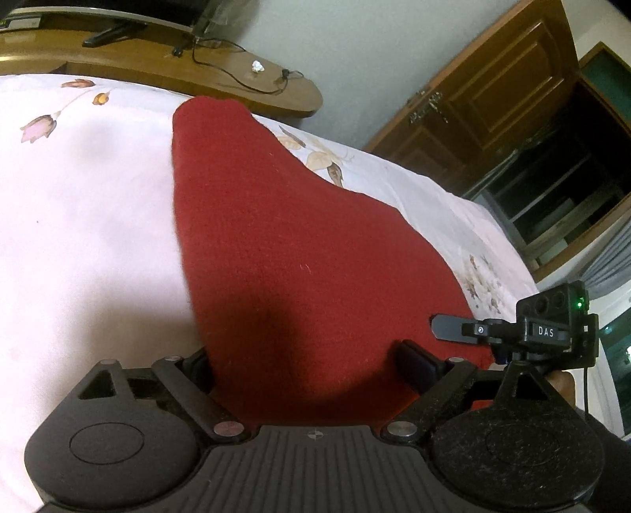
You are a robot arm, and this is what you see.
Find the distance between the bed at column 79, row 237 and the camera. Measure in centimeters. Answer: 11.3 cm
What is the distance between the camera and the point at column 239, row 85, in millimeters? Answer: 539 mm
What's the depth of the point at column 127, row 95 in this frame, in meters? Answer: 0.186 m
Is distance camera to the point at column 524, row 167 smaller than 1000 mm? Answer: No
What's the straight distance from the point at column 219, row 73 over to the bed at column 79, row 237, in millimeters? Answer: 583 mm
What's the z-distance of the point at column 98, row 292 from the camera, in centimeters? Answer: 10.9 cm
